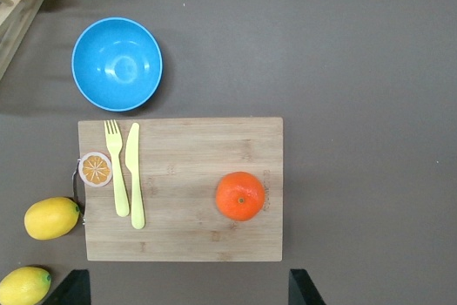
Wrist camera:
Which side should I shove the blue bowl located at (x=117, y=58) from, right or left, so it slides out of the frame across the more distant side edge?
left
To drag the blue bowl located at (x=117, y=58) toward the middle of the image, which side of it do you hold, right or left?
right
